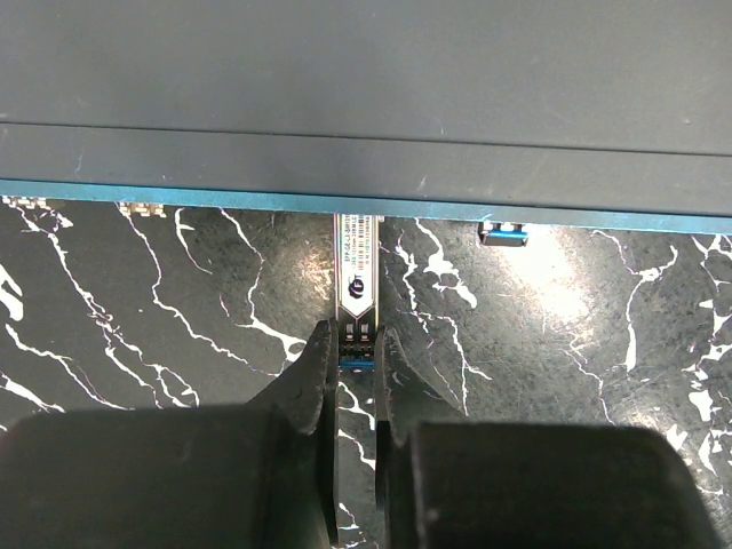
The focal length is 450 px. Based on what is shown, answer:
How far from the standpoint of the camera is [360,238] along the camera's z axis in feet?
0.435

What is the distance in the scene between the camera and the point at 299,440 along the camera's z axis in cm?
6.0

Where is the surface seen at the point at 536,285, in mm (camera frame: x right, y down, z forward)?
(65, 3, 170)

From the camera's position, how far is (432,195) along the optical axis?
4.78 inches

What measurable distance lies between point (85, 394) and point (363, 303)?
0.140m

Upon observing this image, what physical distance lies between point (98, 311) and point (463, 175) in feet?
0.514

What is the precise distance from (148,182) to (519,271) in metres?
0.130

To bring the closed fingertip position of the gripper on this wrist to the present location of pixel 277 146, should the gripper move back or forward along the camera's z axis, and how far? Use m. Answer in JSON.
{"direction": "back", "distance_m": 0.028}

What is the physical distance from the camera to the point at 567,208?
120mm

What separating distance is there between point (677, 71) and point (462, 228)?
7.8 cm

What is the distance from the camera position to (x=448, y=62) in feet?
0.372

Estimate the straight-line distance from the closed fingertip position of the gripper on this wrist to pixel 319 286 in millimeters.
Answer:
35

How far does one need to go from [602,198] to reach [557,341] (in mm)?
74

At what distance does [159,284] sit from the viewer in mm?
179

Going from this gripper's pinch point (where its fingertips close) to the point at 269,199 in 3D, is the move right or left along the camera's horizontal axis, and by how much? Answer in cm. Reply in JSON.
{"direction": "left", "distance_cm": 2.6}

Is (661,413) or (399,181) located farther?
(661,413)

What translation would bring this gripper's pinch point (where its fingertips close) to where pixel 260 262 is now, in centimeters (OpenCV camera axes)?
(-4.0, -2.6, 2.5)

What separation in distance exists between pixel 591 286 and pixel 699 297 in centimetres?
4.1

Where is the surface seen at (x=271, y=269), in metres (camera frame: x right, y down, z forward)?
(-0.037, -0.004, 0.175)

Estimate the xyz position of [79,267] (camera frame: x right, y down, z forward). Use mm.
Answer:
(-117, -5, 179)

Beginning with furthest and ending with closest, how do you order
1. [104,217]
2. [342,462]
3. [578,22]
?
[342,462] → [104,217] → [578,22]

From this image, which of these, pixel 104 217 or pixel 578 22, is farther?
pixel 104 217

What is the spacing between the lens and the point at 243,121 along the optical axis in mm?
120

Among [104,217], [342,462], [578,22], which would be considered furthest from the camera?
[342,462]

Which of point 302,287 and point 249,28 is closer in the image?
point 249,28

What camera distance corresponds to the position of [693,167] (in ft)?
0.380

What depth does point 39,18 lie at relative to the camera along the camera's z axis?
11.7cm
